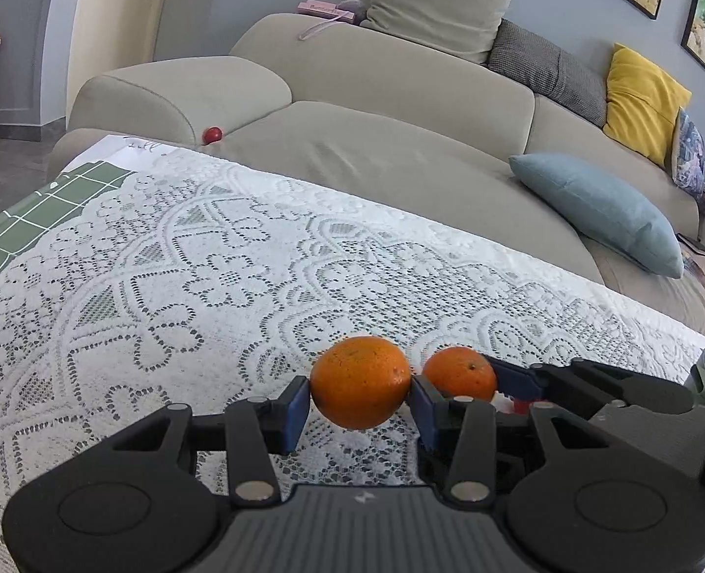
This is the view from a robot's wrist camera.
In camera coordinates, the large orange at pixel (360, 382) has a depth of 139mm.
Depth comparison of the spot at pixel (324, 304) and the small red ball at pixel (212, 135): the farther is the small red ball at pixel (212, 135).
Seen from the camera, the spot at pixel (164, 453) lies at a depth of 68mm.
